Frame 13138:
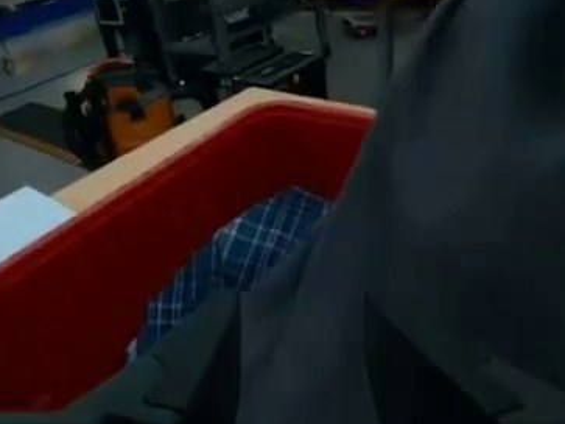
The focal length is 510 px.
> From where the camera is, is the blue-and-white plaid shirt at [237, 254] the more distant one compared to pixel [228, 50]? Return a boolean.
False
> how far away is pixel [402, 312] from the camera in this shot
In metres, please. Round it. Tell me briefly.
About 0.1 metres.
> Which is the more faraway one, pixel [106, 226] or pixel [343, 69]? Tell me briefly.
My answer is pixel [343, 69].
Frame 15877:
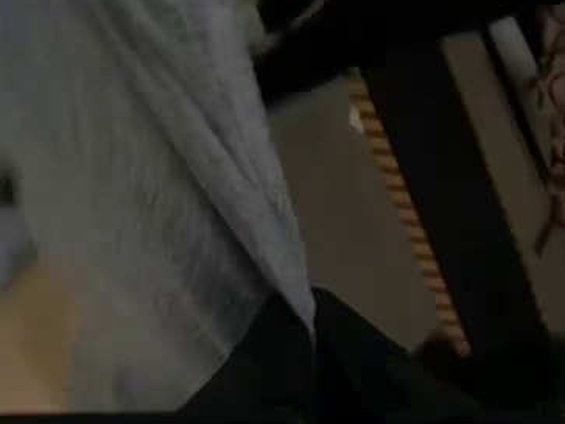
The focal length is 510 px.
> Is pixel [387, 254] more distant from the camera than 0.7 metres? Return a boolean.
True
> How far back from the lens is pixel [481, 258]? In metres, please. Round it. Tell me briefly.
Approximately 1.9 metres.
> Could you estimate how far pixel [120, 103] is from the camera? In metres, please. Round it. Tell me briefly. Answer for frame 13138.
Roughly 2.9 metres.
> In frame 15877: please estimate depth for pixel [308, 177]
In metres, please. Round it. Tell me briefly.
Pixel [308, 177] sits about 1.5 metres away.
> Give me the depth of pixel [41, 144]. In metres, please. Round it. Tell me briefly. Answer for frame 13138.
About 3.6 metres from the camera.
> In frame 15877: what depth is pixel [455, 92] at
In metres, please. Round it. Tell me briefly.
Around 1.8 metres.
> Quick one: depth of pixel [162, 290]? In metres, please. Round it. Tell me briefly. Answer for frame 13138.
Roughly 0.6 metres.
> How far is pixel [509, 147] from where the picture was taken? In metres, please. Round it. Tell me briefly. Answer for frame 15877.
About 2.0 metres from the camera.
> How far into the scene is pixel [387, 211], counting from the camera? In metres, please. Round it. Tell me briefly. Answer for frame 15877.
Pixel [387, 211] sits about 1.6 metres away.
